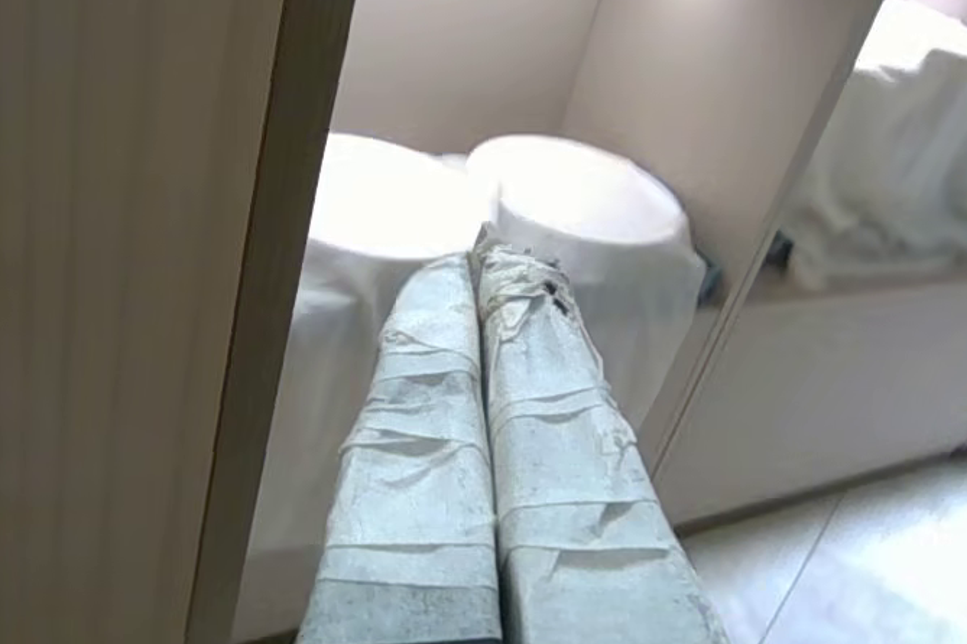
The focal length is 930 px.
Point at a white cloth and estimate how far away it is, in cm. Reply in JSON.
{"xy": [586, 211], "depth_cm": 98.7}
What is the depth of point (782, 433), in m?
1.299
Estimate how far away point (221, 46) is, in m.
0.198
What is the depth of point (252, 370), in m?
0.223
